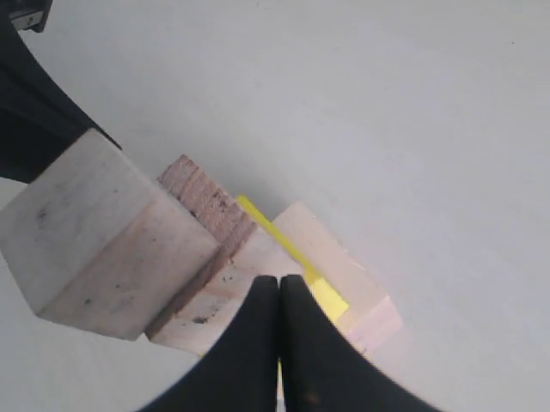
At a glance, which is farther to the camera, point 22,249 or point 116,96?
point 116,96

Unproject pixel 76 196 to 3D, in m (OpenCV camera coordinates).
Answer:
(-0.053, 0.002, 0.115)

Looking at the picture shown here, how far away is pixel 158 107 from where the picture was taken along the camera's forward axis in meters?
0.48

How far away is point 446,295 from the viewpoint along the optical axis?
0.28 m

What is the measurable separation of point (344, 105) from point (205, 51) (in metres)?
0.20

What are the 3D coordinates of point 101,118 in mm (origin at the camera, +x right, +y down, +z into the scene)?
(-205, -85, 510)

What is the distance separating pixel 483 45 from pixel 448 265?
7.83 inches

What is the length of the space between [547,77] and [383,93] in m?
0.12

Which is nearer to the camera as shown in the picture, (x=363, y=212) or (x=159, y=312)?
(x=159, y=312)

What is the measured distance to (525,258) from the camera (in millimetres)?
279

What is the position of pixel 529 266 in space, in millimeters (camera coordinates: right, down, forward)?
(165, 50, 276)

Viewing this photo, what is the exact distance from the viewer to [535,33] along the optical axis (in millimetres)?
353

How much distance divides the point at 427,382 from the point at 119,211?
0.24 meters

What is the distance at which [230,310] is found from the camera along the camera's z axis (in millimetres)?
153

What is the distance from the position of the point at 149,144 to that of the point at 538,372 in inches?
15.32

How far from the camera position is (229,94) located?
45.0 cm

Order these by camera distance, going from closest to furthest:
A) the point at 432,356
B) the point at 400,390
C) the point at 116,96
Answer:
1. the point at 400,390
2. the point at 432,356
3. the point at 116,96

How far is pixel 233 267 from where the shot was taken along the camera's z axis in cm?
13.8

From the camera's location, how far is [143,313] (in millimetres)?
127

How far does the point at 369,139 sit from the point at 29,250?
0.30 metres

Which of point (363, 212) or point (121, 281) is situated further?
point (363, 212)

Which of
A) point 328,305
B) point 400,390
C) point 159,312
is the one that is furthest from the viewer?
point 328,305

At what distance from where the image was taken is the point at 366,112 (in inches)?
14.82
